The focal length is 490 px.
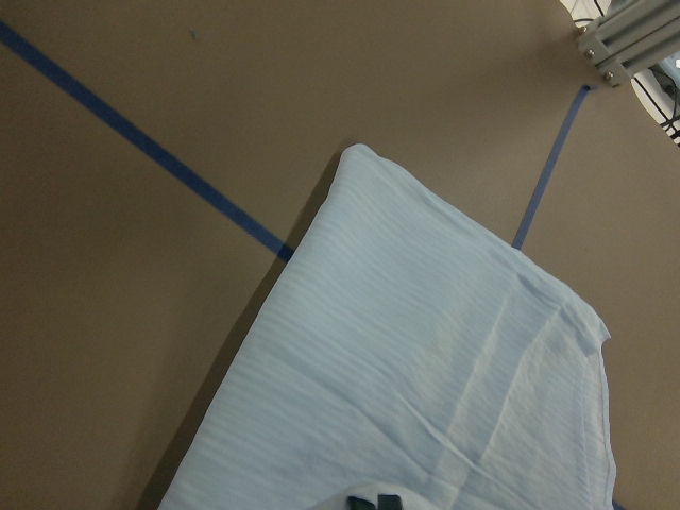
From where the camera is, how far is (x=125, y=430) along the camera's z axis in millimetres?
266

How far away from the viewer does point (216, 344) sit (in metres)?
0.297

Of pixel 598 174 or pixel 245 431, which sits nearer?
pixel 245 431

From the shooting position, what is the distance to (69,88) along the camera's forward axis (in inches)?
11.31

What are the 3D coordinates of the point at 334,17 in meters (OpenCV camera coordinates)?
(-0.005, -0.187, 0.384)

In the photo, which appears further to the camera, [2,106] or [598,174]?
[598,174]

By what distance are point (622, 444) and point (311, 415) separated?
0.301 meters

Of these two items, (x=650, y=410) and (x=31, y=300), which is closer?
(x=31, y=300)

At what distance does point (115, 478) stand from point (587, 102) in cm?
52.7

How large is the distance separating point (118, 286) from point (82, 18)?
6.51 inches

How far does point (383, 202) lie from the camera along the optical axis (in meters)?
0.371

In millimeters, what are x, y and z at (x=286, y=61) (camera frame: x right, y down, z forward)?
(-39, -142, 357)

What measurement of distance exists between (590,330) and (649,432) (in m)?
0.114

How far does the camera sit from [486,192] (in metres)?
0.421

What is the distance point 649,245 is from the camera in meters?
0.514

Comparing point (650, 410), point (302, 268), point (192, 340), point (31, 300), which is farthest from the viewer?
point (650, 410)

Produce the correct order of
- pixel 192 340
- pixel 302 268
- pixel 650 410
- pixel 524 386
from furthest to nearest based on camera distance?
pixel 650 410
pixel 524 386
pixel 302 268
pixel 192 340

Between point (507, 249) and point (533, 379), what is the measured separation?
0.359ft

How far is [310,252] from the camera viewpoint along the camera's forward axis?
1.082ft

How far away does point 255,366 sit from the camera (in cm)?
30.4

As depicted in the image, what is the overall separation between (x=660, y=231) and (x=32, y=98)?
577mm

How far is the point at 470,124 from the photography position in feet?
1.405

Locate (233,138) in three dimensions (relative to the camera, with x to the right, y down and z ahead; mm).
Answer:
(-71, -79, 326)
